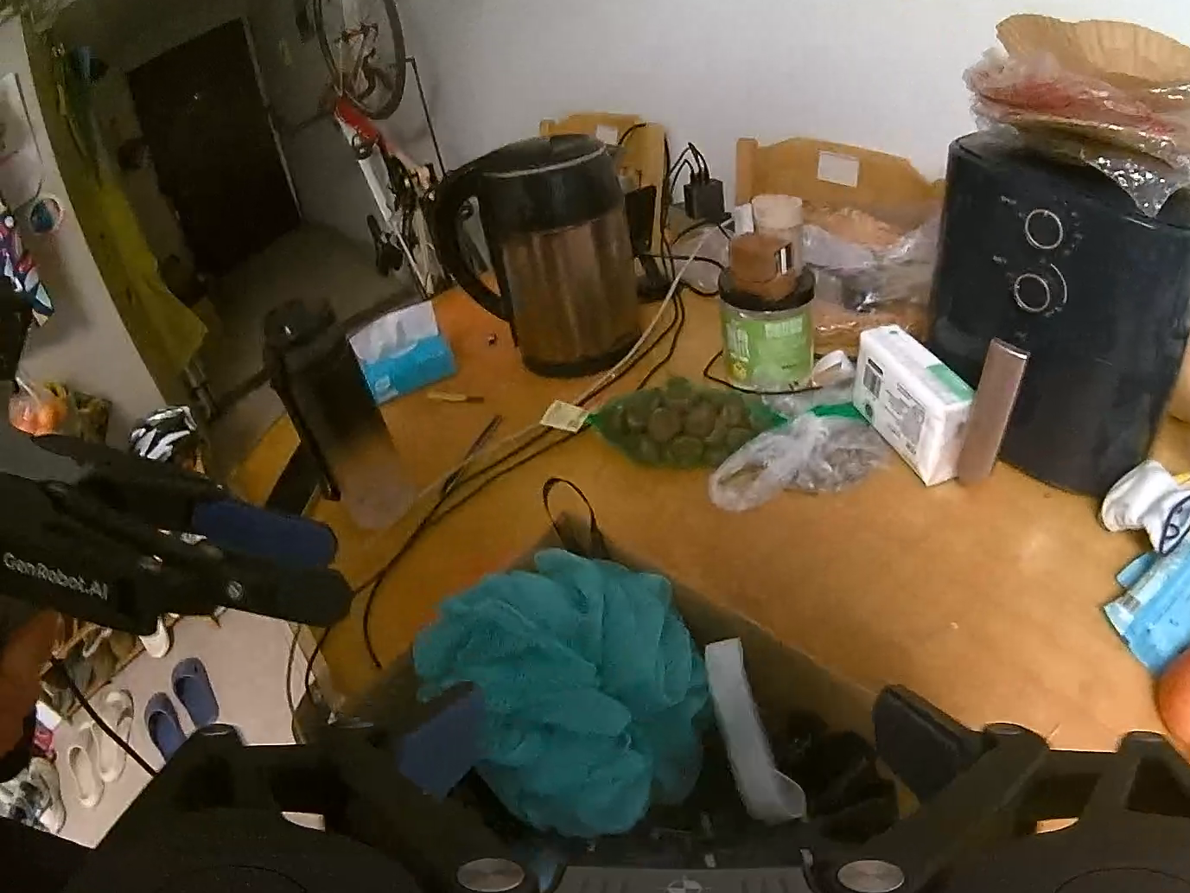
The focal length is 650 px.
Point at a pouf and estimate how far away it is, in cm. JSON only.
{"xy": [563, 677], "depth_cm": 23.4}
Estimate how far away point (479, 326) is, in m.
0.852
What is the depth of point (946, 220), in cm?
48.2
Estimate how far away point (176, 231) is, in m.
3.018
